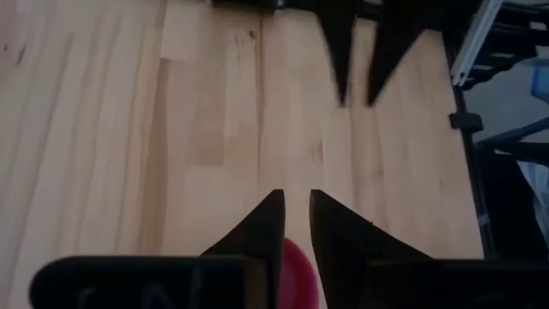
Could you estimate how far the point at (82,62) is from the camera? Tell me briefly.
Roughly 30.7 centimetres from the viewpoint.
I want the one farther from the camera, the point at (250,218) or the point at (478,179). Tell me briefly.
The point at (478,179), by depth.
Estimate how far from the lens the point at (316,85) is. Tell me briefly.
36.2 centimetres, roughly.
What's the distance from my viewpoint to the point at (120,27)? Answer in a sentence.
I'd say 32.6 centimetres.
Depth reading at the point at (474,145)? Answer in a sentence.
It's 39.6 centimetres away.
What's the range from the camera to the point at (449,39)? Tell me briefly.
Depth: 42.9 centimetres.
